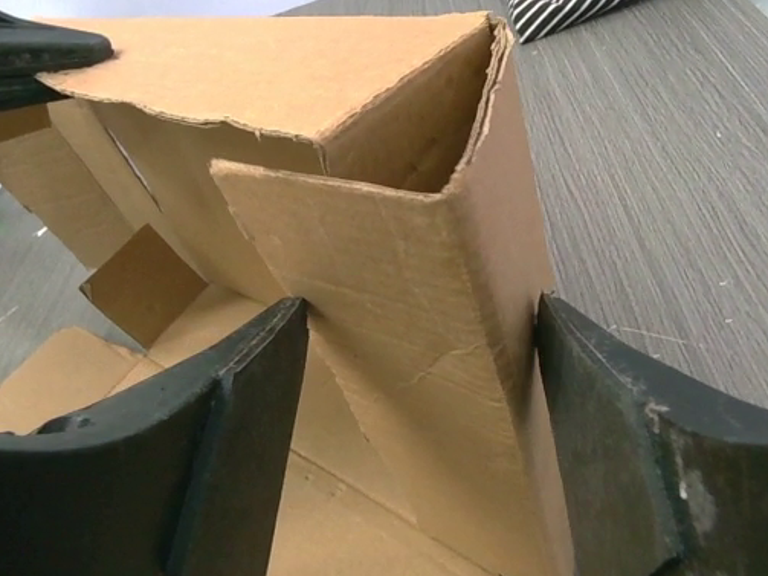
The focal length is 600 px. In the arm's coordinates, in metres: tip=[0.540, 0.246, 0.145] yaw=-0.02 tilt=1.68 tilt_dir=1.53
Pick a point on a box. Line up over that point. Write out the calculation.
Box: pixel (400, 153)
Going straight down, the gripper lands at: (416, 304)
Error right in the image ≈ 0.008 m (as if seen from straight overhead; perspective puts the point's pixel left of the landing spot)
Error up in the image ≈ 0.004 m
Image right, in the arm's axes = (cos(yaw), sin(yaw)) = (cos(-0.02), sin(-0.02)) = (1.000, -0.020)
Image up, in the arm's axes = (-sin(yaw), cos(yaw)) = (0.020, 1.000)
Move = error right × image right + error up × image up = 0.008 × (1.000, -0.020) + 0.004 × (0.020, 1.000) = (0.008, 0.004) m
Goal = tip + move = (0.540, 0.246) + (0.008, 0.004) = (0.548, 0.250) m
Length of the move = √(0.008² + 0.004²) = 0.009 m
Lined up before moving (within 0.02 m)? 0.009 < 0.02, so yes
